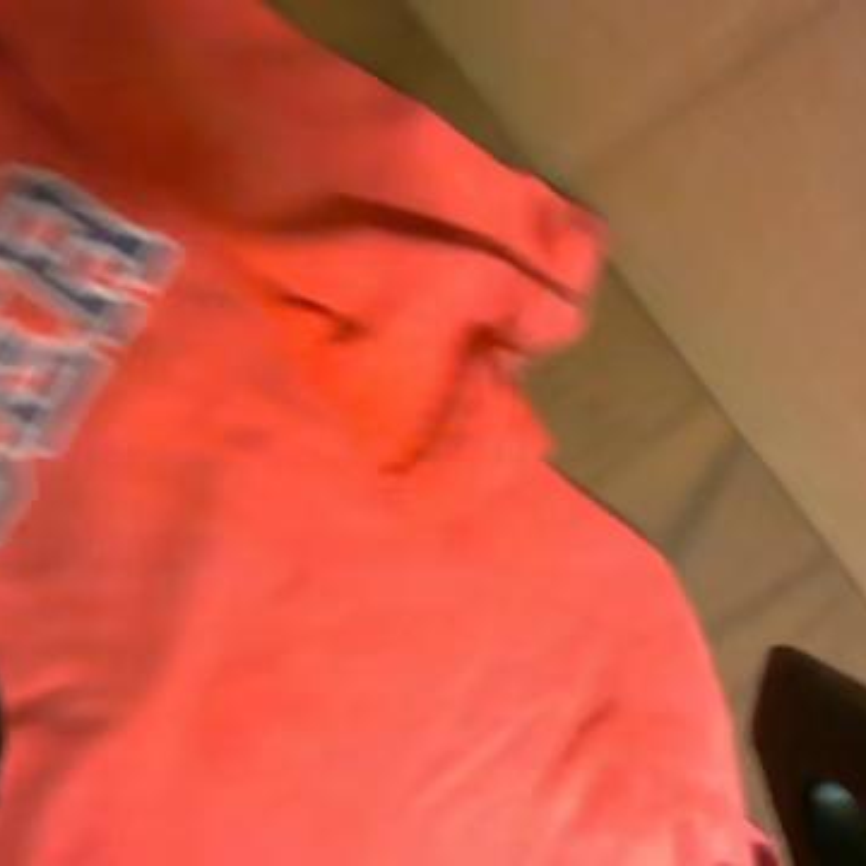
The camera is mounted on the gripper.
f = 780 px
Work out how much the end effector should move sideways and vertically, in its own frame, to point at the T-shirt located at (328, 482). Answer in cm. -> 1.5 centimetres left, then 5.0 centimetres down
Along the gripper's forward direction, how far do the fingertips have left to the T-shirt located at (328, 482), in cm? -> 15.3 centimetres
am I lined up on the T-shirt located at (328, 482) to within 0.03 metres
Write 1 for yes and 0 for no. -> 0
